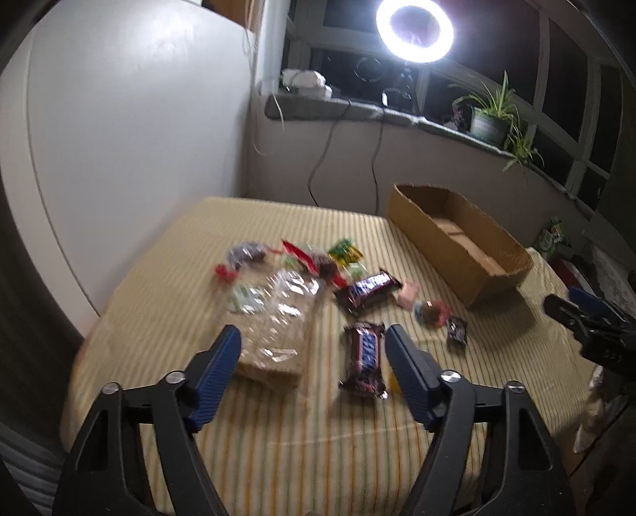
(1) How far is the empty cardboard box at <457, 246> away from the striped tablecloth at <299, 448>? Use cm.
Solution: about 28.9 cm
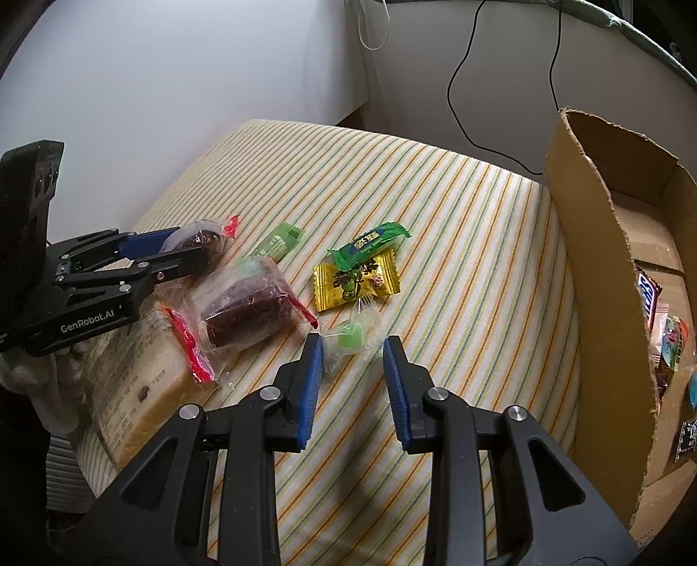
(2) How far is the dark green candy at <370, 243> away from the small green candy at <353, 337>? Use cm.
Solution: about 5.3 cm
